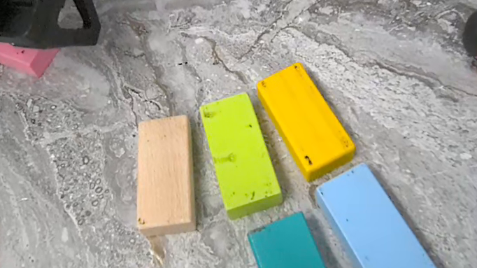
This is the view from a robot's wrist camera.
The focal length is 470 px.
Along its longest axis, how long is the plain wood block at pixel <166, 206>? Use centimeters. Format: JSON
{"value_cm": 6.0}
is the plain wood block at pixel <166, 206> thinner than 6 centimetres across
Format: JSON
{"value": true}
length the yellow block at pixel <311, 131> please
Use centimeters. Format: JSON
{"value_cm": 6.1}
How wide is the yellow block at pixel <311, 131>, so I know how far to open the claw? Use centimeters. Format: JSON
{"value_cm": 3.1}
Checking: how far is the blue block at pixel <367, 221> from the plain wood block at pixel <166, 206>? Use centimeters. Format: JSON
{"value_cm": 9.9}
